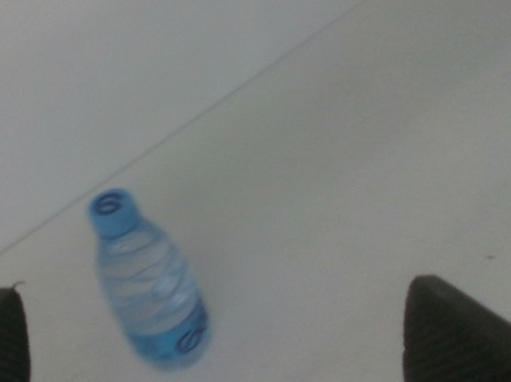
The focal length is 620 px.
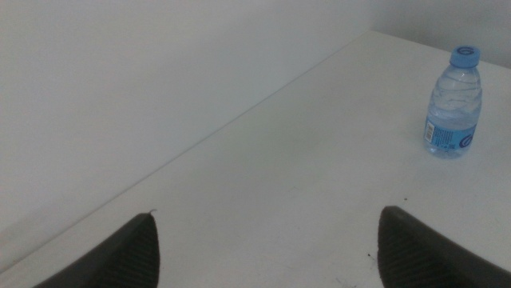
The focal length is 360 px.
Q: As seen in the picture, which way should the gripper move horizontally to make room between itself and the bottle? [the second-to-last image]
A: right
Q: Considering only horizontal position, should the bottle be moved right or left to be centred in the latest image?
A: left
